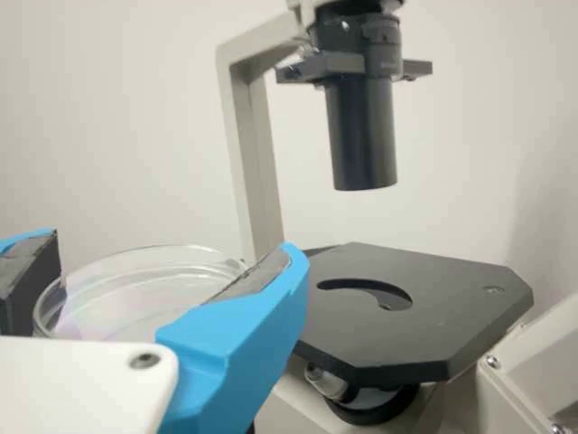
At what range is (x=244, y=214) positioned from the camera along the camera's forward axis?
0.385m

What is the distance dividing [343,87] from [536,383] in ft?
0.639

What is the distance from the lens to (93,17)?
2.900 feet

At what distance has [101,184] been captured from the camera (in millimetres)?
982

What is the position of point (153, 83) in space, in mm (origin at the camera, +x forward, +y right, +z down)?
(927, -319, -310)

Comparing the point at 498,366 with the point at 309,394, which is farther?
the point at 309,394

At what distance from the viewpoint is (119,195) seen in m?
0.991

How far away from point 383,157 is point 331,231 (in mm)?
674

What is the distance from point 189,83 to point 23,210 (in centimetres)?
51.9

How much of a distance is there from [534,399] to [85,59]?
3.362 ft

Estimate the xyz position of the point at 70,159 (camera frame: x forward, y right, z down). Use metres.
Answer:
(0.964, -0.531, -0.137)

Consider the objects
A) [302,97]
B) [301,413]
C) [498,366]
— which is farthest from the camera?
[302,97]

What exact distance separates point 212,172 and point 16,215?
494 millimetres

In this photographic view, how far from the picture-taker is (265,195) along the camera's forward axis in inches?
15.27

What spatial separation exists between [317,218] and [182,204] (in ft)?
1.142

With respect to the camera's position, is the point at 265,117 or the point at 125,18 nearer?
the point at 265,117

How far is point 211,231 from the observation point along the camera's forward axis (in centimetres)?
102.3

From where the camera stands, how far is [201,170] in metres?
0.981

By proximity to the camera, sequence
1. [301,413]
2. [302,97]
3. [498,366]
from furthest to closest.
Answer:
1. [302,97]
2. [301,413]
3. [498,366]

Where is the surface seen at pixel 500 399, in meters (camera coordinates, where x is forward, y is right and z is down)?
(0.200, 0.106, 0.092)

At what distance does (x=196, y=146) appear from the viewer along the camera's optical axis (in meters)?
0.965

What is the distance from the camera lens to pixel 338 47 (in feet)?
0.785
